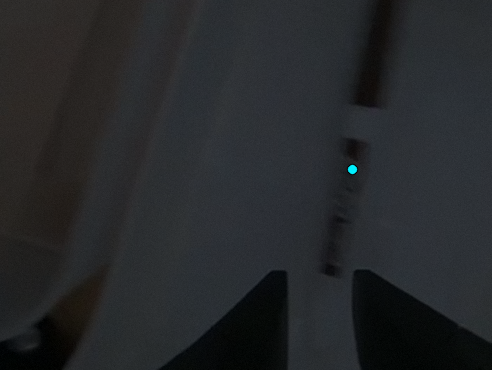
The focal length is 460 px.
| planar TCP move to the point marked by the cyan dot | Right by 0.02 m / up by 0.01 m |
